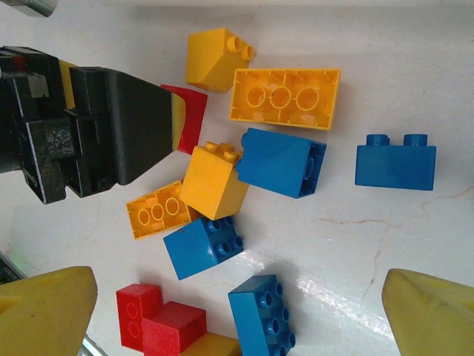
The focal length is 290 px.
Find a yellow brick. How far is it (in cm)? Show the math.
Pixel: (212, 189)
Edge pixels: (205, 215), (228, 145)
Span in the image = √((228 − 205)² + (215 − 145)²) = 74 px
Physical span ≈ 5.0 cm
Distance = focal length × physical span ÷ span in the image = 290 × 5.0 ÷ 74 = 19.6 cm
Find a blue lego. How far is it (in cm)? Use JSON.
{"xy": [280, 163], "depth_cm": 15.8}
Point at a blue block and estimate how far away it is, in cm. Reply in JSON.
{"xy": [404, 167], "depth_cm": 12.7}
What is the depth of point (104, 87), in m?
0.140
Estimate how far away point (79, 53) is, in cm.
30.3
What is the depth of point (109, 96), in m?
0.141
